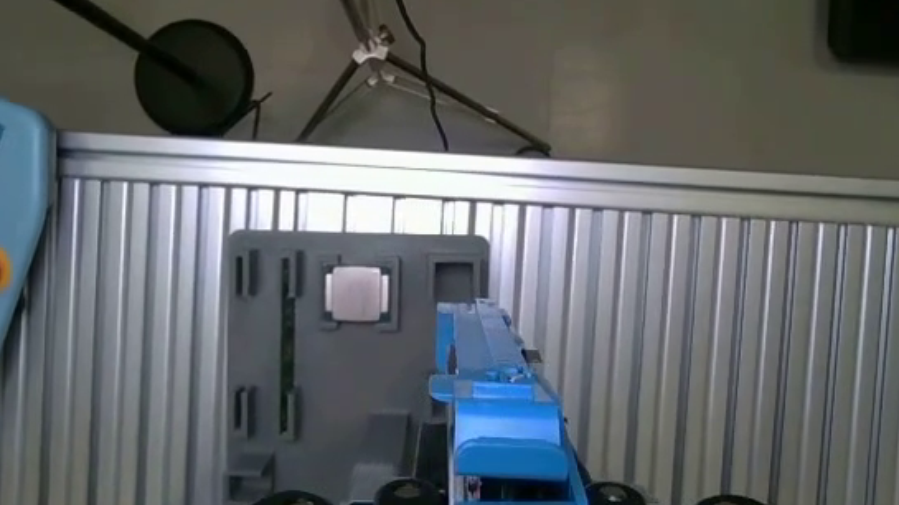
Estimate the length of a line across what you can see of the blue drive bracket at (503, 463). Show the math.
True size ≈ 2.1 cm
Edge pixels: (451, 471), (573, 453)
Size in pixels = sqrt((573 - 451)^2 + (471 - 453)^2) = 123 px
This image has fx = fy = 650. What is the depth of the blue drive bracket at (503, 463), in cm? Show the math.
Depth = focal length * true size / size in pixels = 650 * 2.1 / 123 = 11.1 cm
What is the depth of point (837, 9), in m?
1.297
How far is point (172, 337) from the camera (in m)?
0.522
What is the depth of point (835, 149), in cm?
132.4
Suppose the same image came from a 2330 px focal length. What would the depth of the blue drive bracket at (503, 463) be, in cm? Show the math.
Depth = focal length * true size / size in pixels = 2330 * 2.1 / 123 = 39.8 cm
